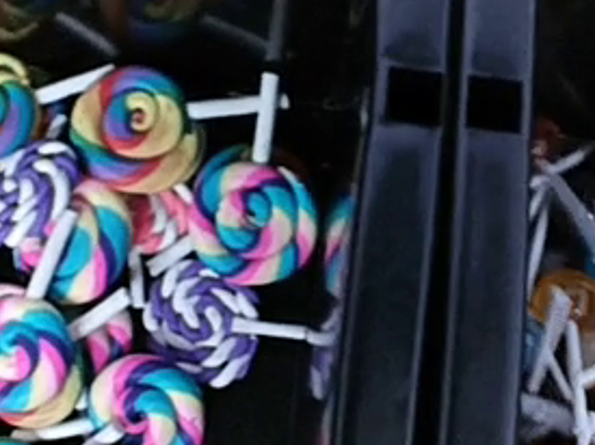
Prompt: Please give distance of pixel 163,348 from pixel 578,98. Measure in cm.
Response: 10.1 centimetres

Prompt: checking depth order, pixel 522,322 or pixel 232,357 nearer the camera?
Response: pixel 522,322

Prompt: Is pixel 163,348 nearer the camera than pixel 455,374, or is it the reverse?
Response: pixel 455,374

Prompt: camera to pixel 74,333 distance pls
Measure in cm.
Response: 14.9 centimetres

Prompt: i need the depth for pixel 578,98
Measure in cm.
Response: 14.1 centimetres

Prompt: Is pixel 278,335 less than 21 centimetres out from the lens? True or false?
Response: true

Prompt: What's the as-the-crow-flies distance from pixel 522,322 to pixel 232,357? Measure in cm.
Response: 7.5 centimetres

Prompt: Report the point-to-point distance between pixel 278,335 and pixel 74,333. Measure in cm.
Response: 4.3 centimetres

